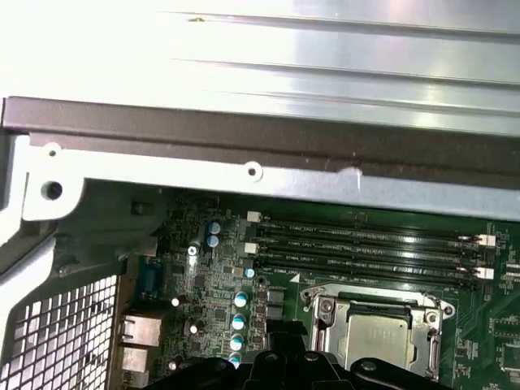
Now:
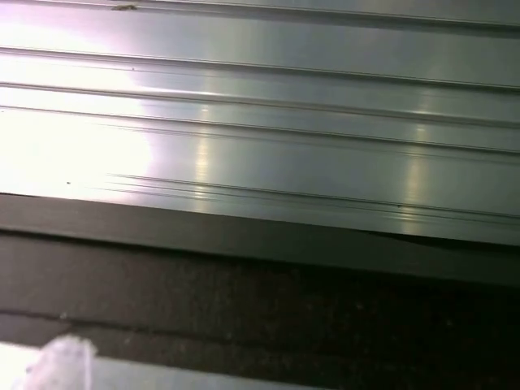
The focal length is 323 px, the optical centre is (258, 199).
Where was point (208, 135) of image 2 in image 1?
hidden
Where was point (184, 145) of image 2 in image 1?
hidden
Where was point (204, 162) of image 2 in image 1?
hidden
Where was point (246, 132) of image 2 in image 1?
hidden
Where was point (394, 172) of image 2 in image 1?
hidden
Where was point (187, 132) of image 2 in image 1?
hidden
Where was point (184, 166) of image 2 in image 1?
hidden
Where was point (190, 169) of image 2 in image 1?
hidden
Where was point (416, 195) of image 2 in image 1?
hidden
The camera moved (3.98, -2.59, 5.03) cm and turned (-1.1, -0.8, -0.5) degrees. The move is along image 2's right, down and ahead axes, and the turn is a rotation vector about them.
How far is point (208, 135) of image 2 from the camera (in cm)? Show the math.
Same point in image 1: hidden, so can't triangulate
Depth ~ 23.0 cm
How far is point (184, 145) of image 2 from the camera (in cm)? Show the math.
Same point in image 1: hidden, so can't triangulate
Depth ~ 23.3 cm
